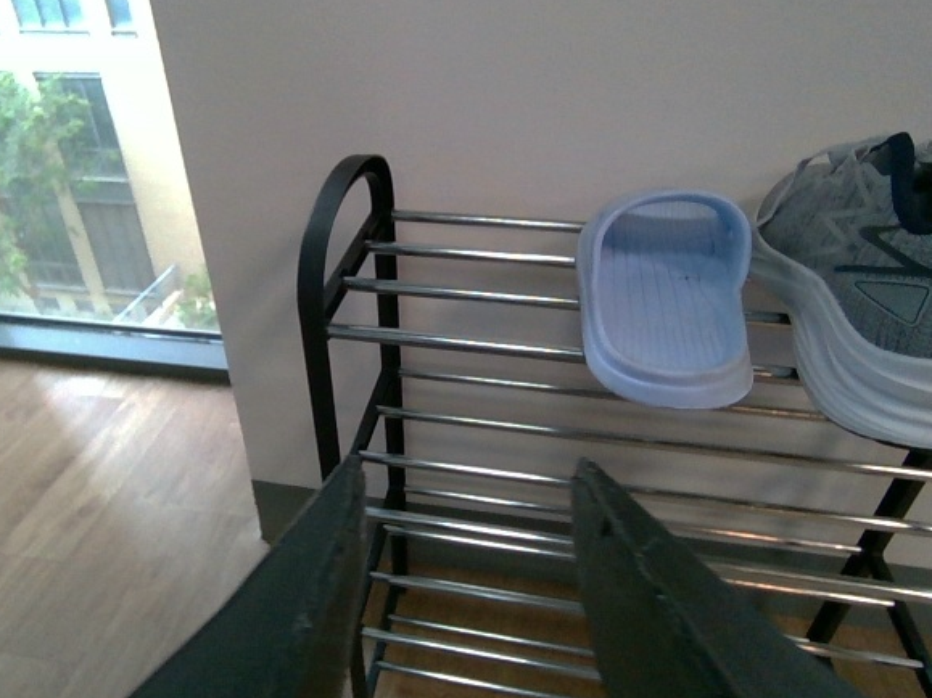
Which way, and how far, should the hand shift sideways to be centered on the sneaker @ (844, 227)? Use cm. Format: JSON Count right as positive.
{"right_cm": 20.6}
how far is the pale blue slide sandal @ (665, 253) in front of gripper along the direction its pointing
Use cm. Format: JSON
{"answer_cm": 31.4}
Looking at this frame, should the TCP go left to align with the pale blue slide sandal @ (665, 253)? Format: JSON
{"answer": false}
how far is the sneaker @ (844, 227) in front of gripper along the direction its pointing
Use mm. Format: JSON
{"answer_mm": 229}
